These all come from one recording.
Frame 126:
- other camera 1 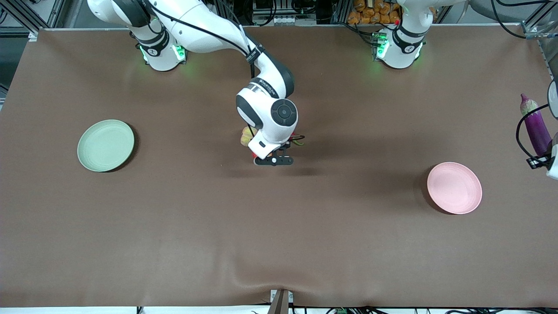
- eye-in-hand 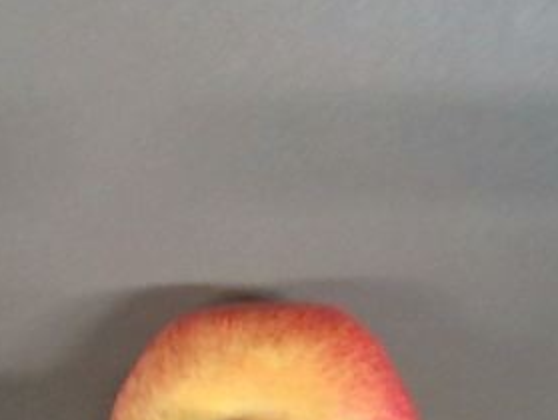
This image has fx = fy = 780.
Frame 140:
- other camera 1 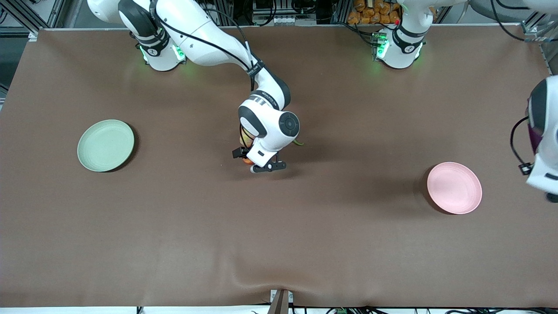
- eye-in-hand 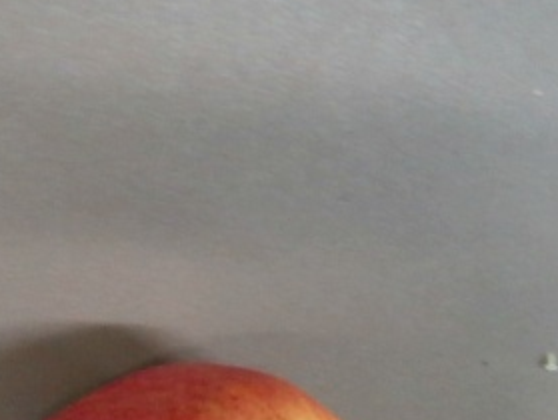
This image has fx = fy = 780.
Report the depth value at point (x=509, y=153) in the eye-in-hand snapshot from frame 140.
The distance from the camera to point (x=509, y=153) in the eye-in-hand snapshot from frame 140 is 191 mm.

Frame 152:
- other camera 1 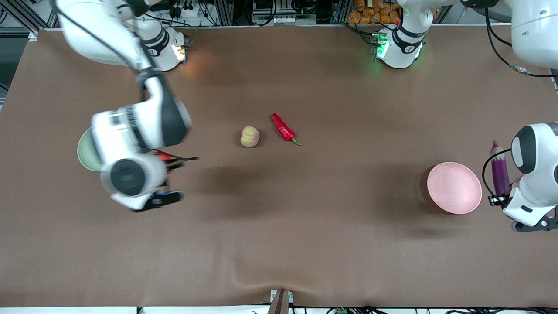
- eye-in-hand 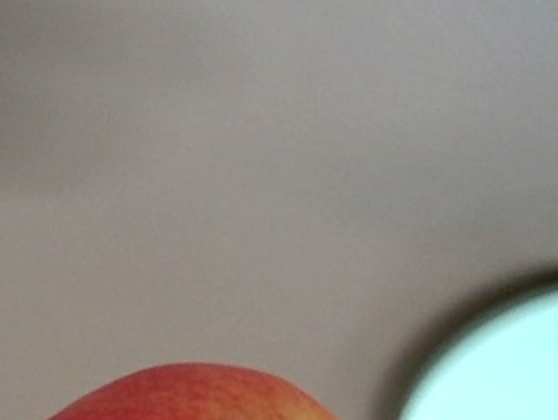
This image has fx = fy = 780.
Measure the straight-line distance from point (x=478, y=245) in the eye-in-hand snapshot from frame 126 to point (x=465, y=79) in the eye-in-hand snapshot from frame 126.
Straight-line distance, point (x=478, y=245) in the eye-in-hand snapshot from frame 126 to point (x=465, y=79) in the eye-in-hand snapshot from frame 126: 50 mm.

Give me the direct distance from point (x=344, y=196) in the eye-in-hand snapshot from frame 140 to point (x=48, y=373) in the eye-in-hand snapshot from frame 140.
Going straight from point (x=344, y=196) in the eye-in-hand snapshot from frame 140 to point (x=48, y=373) in the eye-in-hand snapshot from frame 140 covers 74 mm.

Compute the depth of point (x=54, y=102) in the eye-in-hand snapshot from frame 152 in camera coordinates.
The depth of point (x=54, y=102) in the eye-in-hand snapshot from frame 152 is 361 mm.

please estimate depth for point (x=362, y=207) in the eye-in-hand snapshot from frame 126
The estimated depth of point (x=362, y=207) in the eye-in-hand snapshot from frame 126 from the camera is 225 mm.

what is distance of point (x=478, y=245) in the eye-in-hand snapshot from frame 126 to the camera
In camera coordinates, point (x=478, y=245) in the eye-in-hand snapshot from frame 126 has a depth of 236 mm.

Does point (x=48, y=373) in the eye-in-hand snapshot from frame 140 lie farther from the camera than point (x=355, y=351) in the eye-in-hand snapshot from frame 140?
No.

